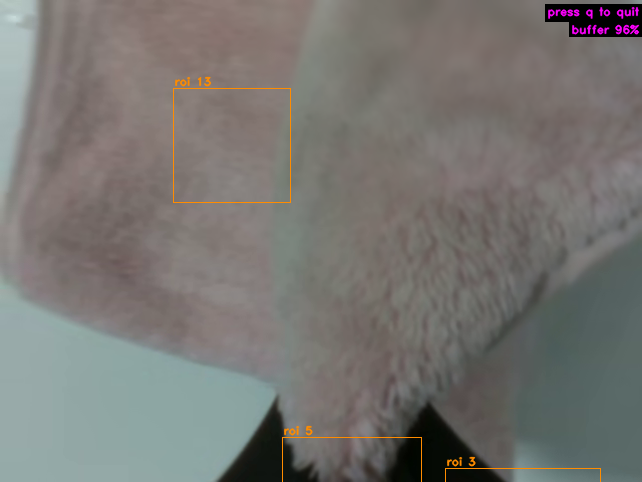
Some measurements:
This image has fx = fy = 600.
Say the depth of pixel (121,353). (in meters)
0.263 metres.
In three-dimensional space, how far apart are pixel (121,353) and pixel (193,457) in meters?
0.057 metres.
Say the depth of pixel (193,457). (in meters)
0.272 metres.
